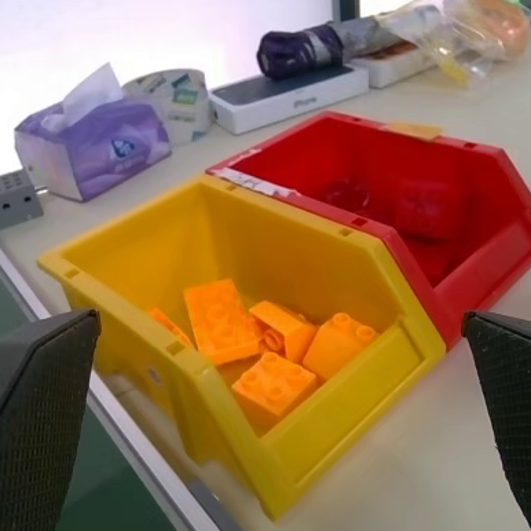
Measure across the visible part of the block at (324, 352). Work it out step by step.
Real size ≈ 3.7 cm
Opposite edges: (306, 369), (359, 322)
Apparent size = sqrt((359 - 306)^2 + (369 - 322)^2) = 71 px
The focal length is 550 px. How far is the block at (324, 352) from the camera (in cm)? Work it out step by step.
Distance from the camera = focal length * real size / apparent size = 550 * 3.7 / 71 = 28.7 cm
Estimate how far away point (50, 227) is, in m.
0.50
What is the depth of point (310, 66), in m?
0.65
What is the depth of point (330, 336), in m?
0.28
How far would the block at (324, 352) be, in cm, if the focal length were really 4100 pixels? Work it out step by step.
Distance from the camera = focal length * real size / apparent size = 4100 * 3.7 / 71 = 213.7 cm
